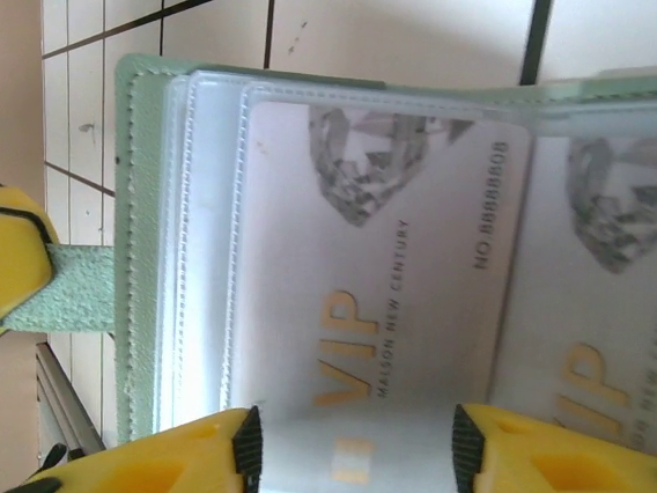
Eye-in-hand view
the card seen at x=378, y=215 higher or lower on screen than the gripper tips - Higher.
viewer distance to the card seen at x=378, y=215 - 3.5 in.
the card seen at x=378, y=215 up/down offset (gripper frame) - Up by 1.6 in.
